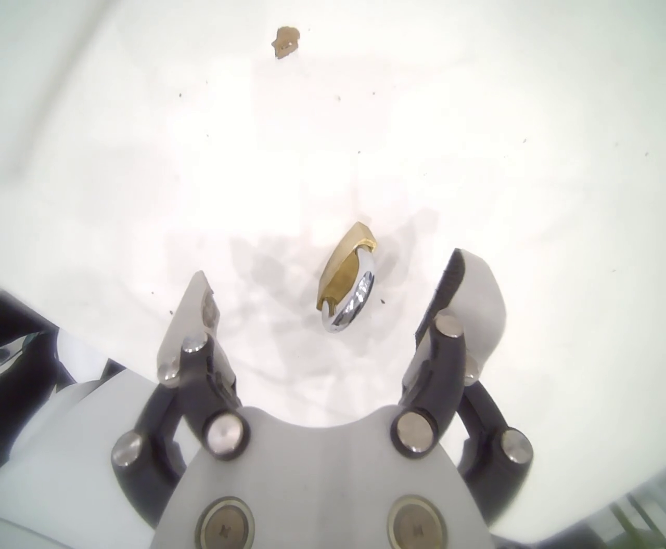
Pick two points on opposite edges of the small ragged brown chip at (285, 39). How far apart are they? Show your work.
Physical span: about 1.4 cm
Endpoints: (282, 58), (288, 26)
Apparent span = sqrt((288 - 282)^2 + (58 - 26)^2) = 33 px
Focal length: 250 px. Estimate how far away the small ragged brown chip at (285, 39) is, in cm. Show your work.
Depth = focal length * physical span / apparent span = 250 * 1.4 / 33 = 10.6 cm
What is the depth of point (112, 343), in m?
0.177
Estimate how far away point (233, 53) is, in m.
0.114
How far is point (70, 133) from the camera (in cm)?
12.5
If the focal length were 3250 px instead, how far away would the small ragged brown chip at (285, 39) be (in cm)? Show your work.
Depth = focal length * physical span / apparent span = 3250 * 1.4 / 33 = 137.9 cm
